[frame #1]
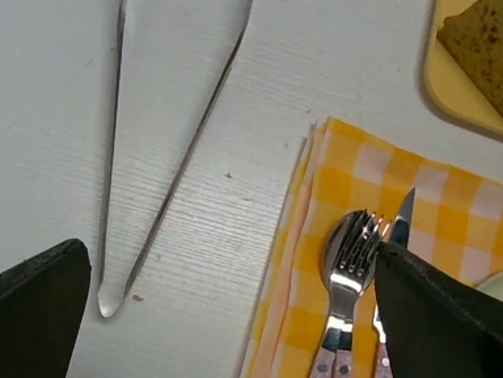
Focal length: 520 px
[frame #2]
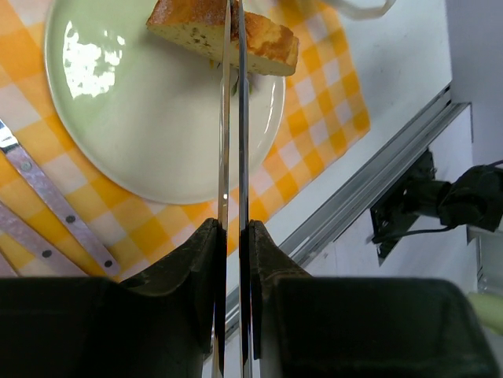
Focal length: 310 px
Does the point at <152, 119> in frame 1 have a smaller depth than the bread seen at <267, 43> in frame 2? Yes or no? No.
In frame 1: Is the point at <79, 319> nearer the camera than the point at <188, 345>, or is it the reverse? The point at <79, 319>.
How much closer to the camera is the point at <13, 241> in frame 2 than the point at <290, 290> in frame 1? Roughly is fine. 15 cm.
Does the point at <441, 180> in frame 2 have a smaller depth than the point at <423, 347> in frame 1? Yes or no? No.
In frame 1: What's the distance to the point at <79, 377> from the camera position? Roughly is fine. Roughly 32 cm.
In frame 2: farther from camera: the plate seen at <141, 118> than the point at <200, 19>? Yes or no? Yes.
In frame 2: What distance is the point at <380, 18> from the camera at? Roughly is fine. Roughly 42 cm.
